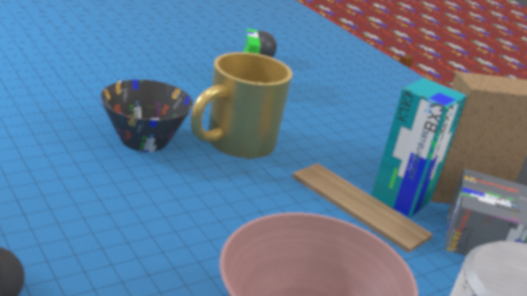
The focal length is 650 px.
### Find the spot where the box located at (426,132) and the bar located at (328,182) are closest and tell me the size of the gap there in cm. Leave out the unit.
0.5

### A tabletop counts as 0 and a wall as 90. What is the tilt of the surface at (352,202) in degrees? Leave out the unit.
1

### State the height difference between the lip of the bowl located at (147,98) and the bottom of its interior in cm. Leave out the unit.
3.4

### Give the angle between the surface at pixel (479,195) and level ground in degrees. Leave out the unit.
0

